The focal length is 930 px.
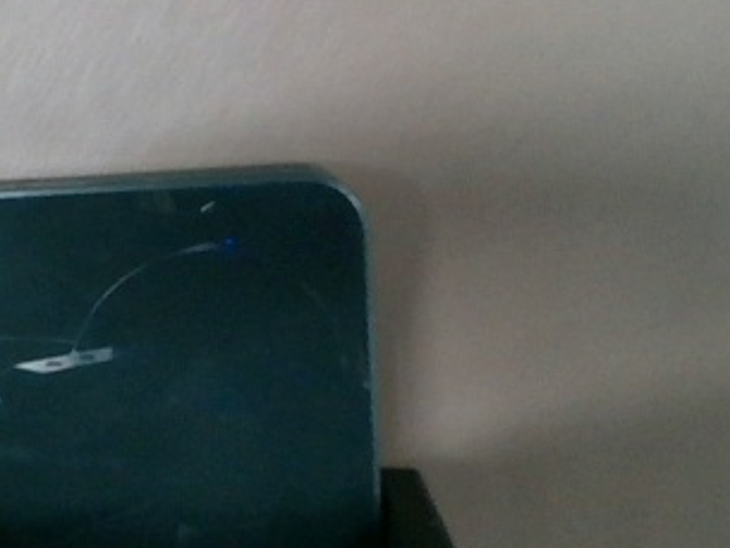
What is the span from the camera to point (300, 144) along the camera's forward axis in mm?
152

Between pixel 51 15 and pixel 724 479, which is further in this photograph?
pixel 724 479

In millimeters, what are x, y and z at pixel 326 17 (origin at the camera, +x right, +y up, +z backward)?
(-6, 42, -149)

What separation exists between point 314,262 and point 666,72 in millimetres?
66

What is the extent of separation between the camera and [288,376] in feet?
0.454

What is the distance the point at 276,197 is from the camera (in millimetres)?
134

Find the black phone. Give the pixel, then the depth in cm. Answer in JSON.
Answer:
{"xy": [125, 352], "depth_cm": 13.4}

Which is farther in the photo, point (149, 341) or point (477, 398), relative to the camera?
point (477, 398)

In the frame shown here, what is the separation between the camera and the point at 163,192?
0.431 ft

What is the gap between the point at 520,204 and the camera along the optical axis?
15.7cm

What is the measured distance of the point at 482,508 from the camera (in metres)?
0.165

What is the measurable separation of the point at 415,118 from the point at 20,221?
65 mm

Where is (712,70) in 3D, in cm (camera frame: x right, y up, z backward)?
(5.5, 3.3, -15.5)

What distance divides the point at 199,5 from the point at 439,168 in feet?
0.156

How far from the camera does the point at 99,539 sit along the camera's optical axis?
0.447 ft

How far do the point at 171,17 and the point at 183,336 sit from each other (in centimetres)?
5.3

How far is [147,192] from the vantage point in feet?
0.430
